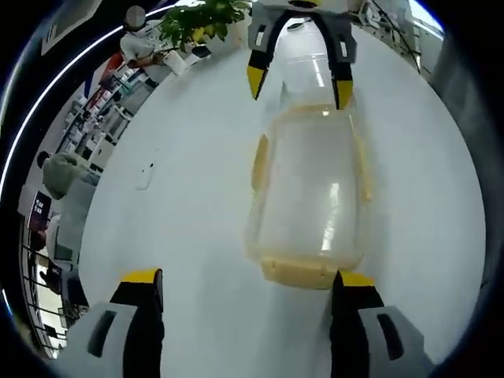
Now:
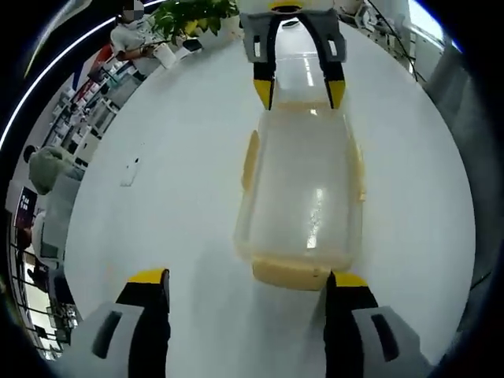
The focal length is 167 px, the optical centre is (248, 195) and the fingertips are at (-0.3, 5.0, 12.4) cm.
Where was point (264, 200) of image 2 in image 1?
[275, 202]
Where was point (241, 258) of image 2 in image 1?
[251, 260]
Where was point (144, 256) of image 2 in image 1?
[155, 259]
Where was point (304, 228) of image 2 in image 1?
[313, 229]
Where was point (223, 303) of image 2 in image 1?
[232, 304]
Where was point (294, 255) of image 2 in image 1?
[302, 255]
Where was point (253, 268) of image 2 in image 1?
[262, 269]
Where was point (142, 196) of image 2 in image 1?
[157, 200]
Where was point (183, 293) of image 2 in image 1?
[192, 295]
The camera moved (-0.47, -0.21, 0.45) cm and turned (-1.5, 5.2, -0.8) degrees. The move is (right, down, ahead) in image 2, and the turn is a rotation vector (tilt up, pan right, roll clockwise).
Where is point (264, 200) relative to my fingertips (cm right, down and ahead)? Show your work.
In image 1: (275, 202)
Lens distortion: small
Without the rotation = (275, 202) rotated by (1.5, -5.2, 0.8) degrees = (260, 198)
Parallax in x = 260 - 264 = -4 px, too small to triangulate
Depth by eye ≈ 15.9 cm
Right of the camera = (x - centre x) * depth / focal length = (264 - 248) * 15.9 / 167 = 1.5 cm
Down from the camera = (y - centre y) * depth / focal length = (200 - 195) * 15.9 / 167 = 0.5 cm
Offset = (right, down, depth) - fingertips = (1.5, 0.5, 15.9) - (-0.3, 5.0, 12.4) = (1.8, -4.5, 3.5) cm
Is that point where the fingertips would close? no
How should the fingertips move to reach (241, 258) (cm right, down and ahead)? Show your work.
In image 1: (251, 260)
Lens distortion: small
Without the rotation = (251, 260) rotated by (1.5, -5.2, 0.8) degrees = (235, 255)
Parallax in x = 235 - 241 = -6 px, too small to triangulate
Depth by eye ≈ 14.5 cm
Right of the camera ≈ -0.7 cm
Down from the camera ≈ 5.8 cm
Offset = (right, down, depth) - fingertips = (-0.7, 5.8, 14.5) - (-0.3, 5.0, 12.4) = (-0.4, 0.8, 2.1) cm
Is that point where the fingertips would close? no
